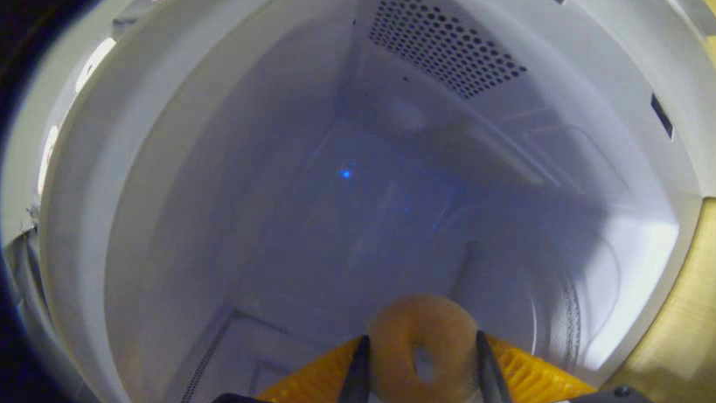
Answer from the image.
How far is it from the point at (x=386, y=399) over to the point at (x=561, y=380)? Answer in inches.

about 2.9 in

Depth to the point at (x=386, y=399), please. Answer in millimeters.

about 94 mm

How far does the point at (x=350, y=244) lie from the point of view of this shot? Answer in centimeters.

about 25.9 cm

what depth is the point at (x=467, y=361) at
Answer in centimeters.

about 9.7 cm

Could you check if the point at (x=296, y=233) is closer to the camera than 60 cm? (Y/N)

Y

